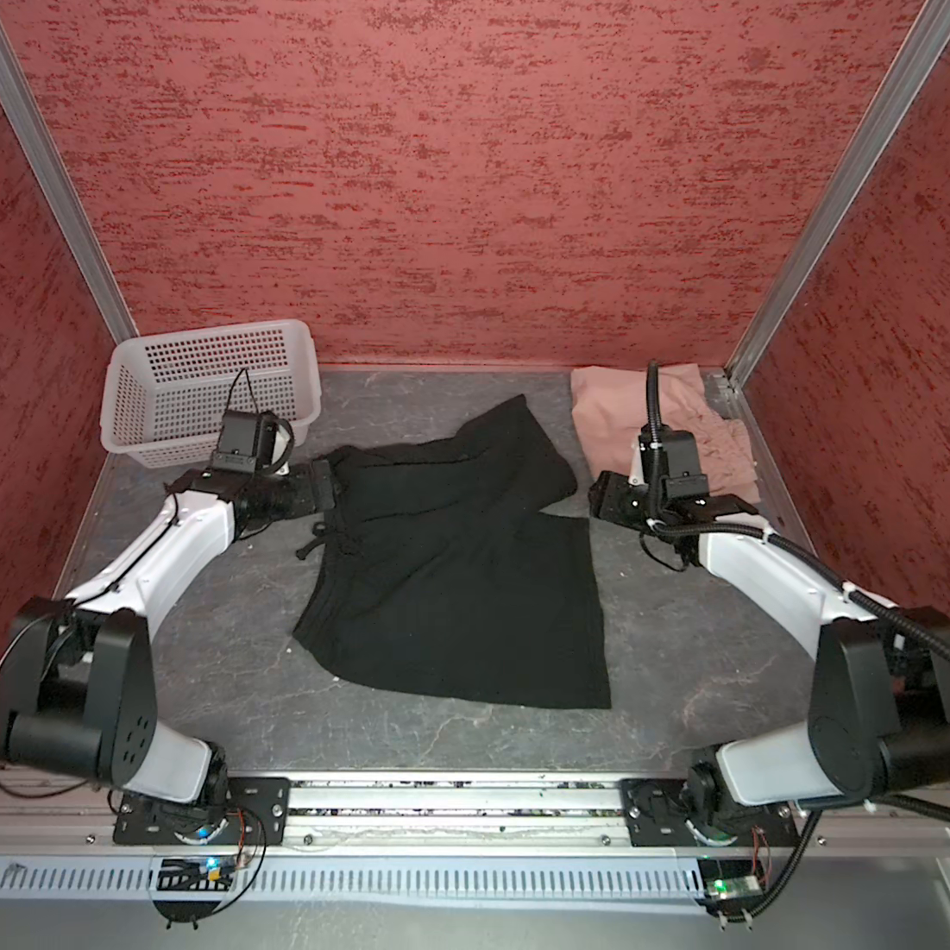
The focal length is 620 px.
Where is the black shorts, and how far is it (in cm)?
(453, 563), 95.2 cm
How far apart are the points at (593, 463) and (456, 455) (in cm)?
24.1
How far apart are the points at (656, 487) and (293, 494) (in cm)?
44.2
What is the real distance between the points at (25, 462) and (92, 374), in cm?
24.9
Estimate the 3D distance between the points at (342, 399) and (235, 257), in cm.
31.6
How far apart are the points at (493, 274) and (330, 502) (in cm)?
51.9
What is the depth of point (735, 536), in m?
0.600
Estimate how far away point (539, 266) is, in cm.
107.9
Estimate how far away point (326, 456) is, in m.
1.081
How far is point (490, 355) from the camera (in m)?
1.242
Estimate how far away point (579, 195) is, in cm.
97.7
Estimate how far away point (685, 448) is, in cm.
71.4
